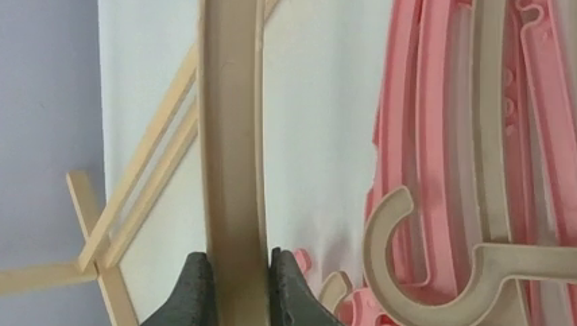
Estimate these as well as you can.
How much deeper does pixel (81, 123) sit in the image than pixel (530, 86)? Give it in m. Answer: 0.45 m behind.
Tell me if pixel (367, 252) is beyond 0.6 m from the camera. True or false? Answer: False.
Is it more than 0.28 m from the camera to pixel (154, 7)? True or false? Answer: True.
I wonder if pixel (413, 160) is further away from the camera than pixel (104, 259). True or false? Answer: False.
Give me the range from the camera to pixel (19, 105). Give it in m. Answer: Roughly 0.68 m from the viewpoint.
